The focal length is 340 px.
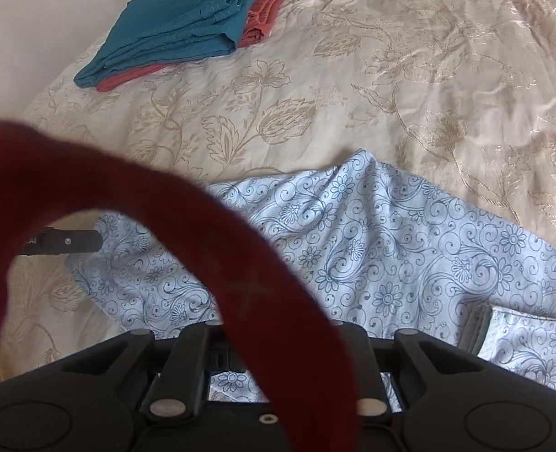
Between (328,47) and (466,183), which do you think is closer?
(466,183)

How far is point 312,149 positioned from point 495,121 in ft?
0.563

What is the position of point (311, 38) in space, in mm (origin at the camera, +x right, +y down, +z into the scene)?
(42, -231, 373)

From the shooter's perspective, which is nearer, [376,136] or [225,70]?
[376,136]

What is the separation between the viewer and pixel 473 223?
0.693 feet

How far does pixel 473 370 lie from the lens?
6.7cm

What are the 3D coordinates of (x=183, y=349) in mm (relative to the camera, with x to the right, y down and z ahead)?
(-24, 31, 80)

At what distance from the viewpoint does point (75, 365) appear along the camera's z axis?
0.216 ft

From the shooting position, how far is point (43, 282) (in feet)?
0.995

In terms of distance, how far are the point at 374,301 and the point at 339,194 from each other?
0.088 metres

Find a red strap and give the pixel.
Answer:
(248, 287)

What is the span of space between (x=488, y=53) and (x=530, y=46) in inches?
2.84

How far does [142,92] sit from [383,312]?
42.3cm

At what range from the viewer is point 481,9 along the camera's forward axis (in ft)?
1.094

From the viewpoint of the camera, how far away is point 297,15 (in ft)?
1.391

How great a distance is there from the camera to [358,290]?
0.220m

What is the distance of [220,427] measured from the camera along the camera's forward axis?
0.053 m

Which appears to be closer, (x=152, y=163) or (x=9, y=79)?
(x=152, y=163)
